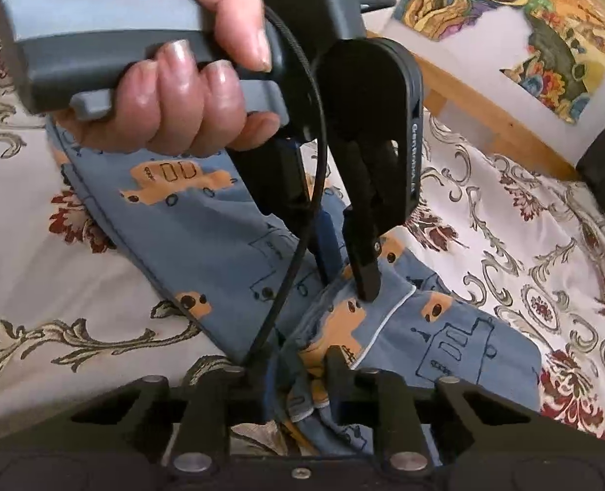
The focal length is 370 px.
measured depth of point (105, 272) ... 0.155 metres.
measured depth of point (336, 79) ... 0.148 metres.
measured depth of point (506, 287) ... 0.357 metres.
